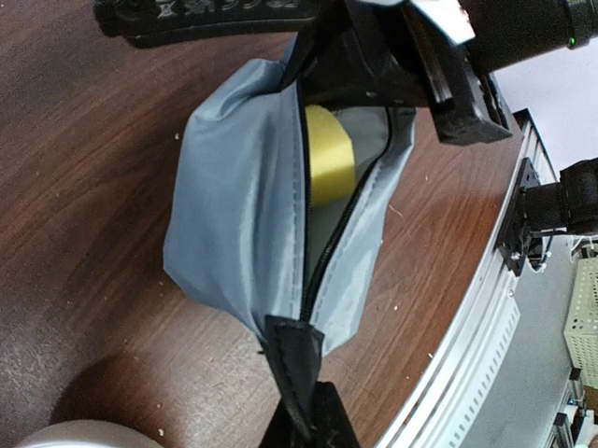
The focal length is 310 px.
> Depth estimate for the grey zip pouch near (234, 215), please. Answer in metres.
Maybe 0.090 m.
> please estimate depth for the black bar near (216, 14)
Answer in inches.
Estimated at 2.1 in.
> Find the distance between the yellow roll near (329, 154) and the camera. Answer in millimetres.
Its depth is about 101 mm.
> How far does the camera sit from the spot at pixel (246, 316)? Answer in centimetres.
About 7.8 cm.
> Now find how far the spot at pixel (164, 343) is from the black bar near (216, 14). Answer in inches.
Around 6.5 in.
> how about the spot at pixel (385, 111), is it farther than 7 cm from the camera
yes
